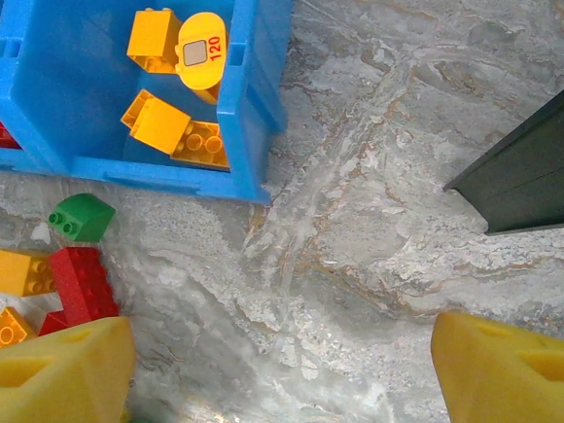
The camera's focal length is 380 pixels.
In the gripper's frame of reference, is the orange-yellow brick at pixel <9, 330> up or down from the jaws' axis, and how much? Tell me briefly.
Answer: The gripper should go 6.2 inches down.
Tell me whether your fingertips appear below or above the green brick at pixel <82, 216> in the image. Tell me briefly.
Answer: The fingertips appear below the green brick at pixel <82, 216> in the image.
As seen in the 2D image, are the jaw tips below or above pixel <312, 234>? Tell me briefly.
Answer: In the 2D image, the jaw tips are below pixel <312, 234>.
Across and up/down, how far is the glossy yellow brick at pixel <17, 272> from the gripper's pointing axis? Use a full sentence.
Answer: It's 8.1 inches to the left and 4.4 inches down in the gripper's frame.
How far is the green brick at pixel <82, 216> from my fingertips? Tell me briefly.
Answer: That's about 10.1 inches.
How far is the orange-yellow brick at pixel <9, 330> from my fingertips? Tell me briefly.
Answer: That's about 12.3 inches.
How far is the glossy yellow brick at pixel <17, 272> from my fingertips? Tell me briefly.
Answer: That's about 11.4 inches.
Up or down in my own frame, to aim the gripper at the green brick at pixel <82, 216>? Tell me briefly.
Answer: Go down.
